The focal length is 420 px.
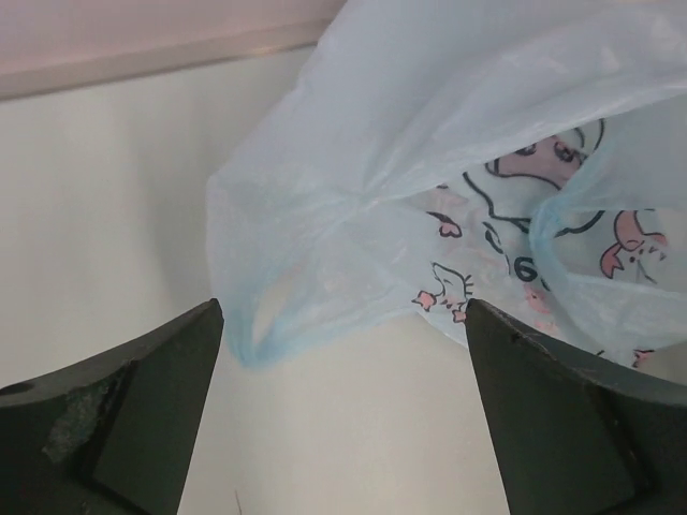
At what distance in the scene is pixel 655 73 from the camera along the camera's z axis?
0.27 meters

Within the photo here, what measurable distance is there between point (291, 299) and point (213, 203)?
0.16 metres

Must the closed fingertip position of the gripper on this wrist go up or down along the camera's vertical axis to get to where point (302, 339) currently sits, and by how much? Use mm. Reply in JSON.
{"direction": "down", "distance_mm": 50}

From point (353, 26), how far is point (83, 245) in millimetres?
281

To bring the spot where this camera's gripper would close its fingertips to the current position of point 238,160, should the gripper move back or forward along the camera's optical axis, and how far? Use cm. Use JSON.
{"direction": "forward", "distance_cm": 6.8}

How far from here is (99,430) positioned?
76 millimetres

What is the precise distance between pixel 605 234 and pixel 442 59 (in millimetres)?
233

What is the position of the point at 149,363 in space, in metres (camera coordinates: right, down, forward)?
(-0.045, 0.024, 0.096)

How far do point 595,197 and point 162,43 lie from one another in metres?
0.41

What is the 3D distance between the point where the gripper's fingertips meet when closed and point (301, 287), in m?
0.22

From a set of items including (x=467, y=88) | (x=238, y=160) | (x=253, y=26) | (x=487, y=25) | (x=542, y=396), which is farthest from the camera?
(x=253, y=26)

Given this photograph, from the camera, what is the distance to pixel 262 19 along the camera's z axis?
14.92 inches

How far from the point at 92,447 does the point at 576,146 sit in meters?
0.43

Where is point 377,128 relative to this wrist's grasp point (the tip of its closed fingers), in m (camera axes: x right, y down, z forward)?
(0.020, -0.096, 0.097)

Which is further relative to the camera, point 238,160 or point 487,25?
point 487,25

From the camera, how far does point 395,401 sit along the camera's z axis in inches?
14.24

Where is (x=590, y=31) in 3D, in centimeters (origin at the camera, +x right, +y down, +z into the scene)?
(16.3, -15.3, 27.8)

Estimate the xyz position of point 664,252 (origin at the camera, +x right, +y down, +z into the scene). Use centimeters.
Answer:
(26.8, -0.7, 35.0)

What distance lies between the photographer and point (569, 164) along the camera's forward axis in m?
0.38

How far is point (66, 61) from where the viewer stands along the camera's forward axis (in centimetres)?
36.4

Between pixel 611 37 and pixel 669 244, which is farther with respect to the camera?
pixel 669 244

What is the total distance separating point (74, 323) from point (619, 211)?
0.49 meters

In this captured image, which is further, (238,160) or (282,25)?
(282,25)

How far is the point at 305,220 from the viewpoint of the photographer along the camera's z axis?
9.00 inches

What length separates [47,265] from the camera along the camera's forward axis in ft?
1.15

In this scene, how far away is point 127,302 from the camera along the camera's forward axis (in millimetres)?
352

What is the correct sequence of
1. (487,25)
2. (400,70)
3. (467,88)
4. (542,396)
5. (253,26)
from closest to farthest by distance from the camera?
(542,396) → (467,88) → (400,70) → (487,25) → (253,26)
